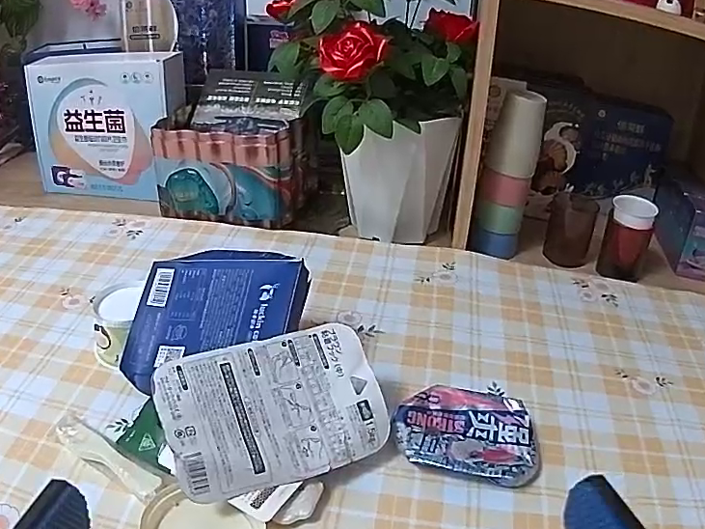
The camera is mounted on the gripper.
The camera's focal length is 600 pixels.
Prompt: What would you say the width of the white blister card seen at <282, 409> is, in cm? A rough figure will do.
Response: approx. 11 cm

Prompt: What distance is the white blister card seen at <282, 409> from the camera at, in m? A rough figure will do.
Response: approx. 0.44 m

